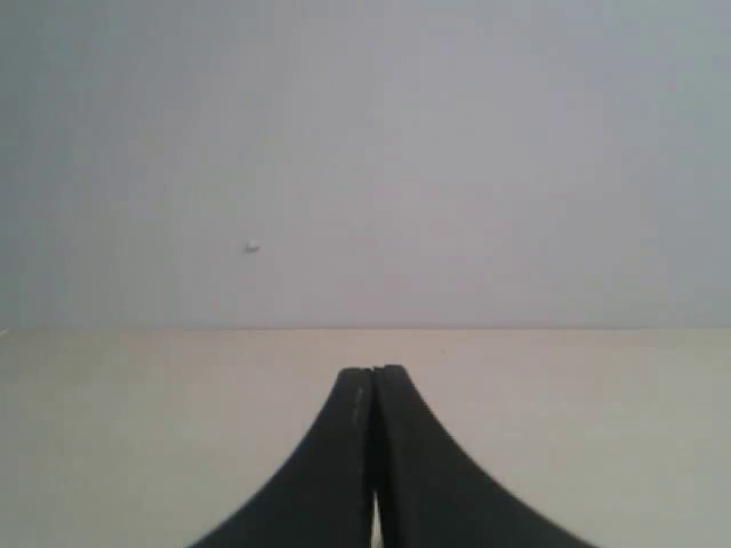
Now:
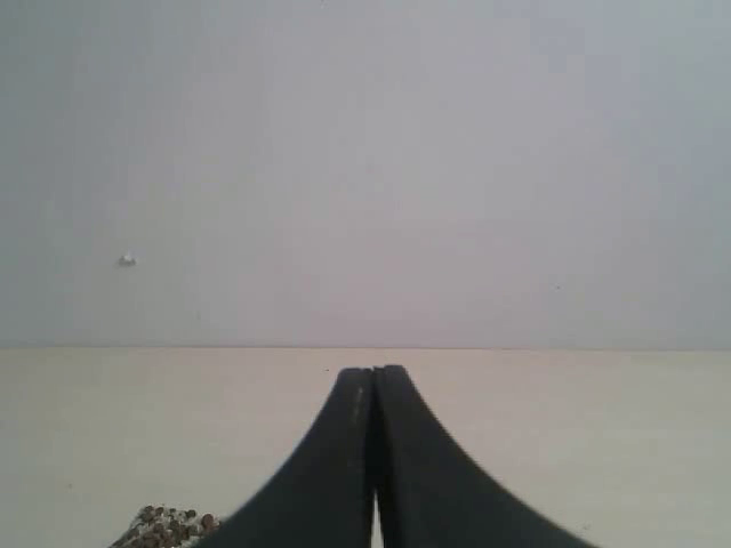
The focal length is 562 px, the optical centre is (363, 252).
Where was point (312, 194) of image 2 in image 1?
[431, 170]
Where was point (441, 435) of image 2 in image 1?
on the gripper
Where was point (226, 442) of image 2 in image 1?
hidden
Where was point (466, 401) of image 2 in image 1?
[607, 379]
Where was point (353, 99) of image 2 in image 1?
[471, 68]
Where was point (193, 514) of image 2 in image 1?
hidden
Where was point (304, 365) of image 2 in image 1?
[429, 342]
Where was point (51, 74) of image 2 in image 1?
[184, 73]
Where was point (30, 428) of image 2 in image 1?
[184, 399]
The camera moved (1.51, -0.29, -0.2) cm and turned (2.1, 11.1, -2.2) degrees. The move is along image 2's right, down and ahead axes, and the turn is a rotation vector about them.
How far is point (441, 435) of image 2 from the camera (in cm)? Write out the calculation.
Match in image 1: it moves with the camera, so can't triangulate
Depth ≈ 8.9 cm
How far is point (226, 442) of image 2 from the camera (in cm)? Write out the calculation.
Match in image 1: hidden, so can't triangulate
Depth ≈ 55.0 cm
